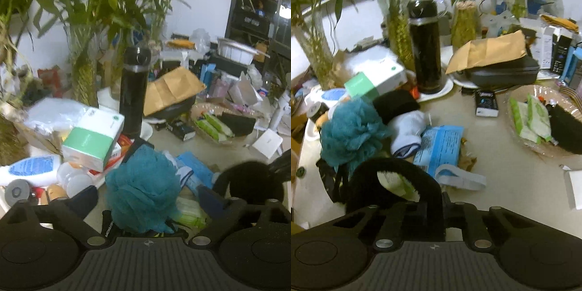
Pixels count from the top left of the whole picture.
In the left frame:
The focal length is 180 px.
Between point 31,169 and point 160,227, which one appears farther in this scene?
point 31,169

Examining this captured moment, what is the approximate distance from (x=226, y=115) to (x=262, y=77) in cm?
85.3

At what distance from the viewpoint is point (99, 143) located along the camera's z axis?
313 mm

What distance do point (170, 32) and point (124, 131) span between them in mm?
1246

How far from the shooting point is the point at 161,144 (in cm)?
46.1

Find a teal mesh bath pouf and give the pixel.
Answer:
(143, 179)

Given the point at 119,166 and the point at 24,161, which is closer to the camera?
the point at 119,166

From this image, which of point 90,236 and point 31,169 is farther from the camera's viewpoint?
point 31,169

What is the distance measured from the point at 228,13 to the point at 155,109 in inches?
45.13

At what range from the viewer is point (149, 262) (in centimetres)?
4.7

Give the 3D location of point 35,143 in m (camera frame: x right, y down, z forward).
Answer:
(-0.233, -0.005, 0.326)

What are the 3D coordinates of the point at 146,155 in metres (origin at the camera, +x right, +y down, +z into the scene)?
(0.002, 0.013, 0.250)

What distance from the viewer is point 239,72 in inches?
28.22

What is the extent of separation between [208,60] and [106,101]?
548 mm

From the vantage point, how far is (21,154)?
31.6 centimetres

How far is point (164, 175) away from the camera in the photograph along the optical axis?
23.6 cm

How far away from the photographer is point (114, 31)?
495 mm

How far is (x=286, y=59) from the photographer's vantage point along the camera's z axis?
127.0 centimetres
